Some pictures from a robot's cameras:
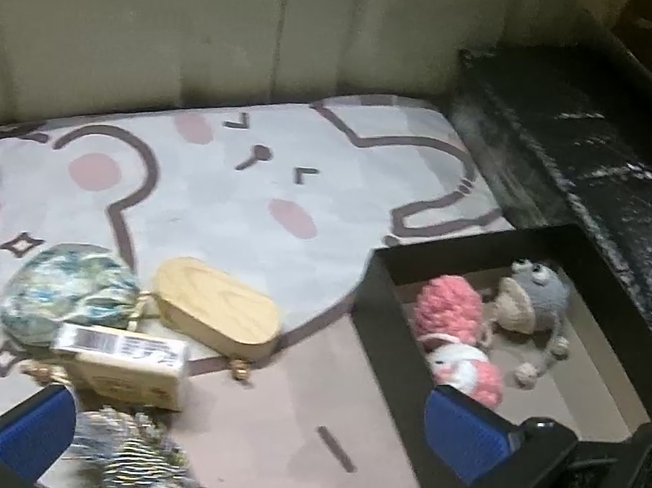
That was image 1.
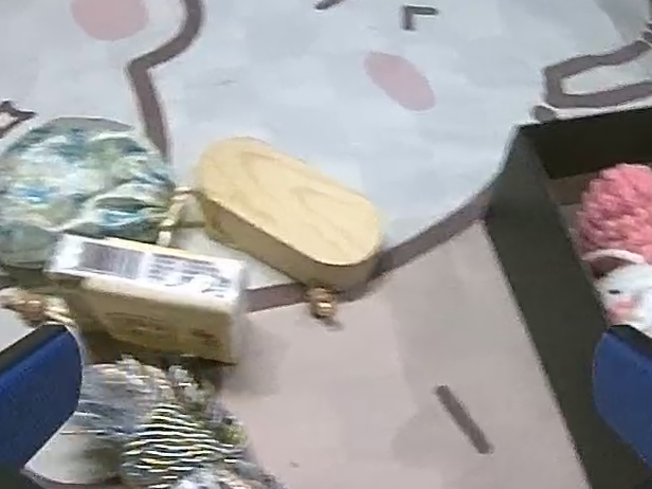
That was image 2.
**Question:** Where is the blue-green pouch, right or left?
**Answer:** left

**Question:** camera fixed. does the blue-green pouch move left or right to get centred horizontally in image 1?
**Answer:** right

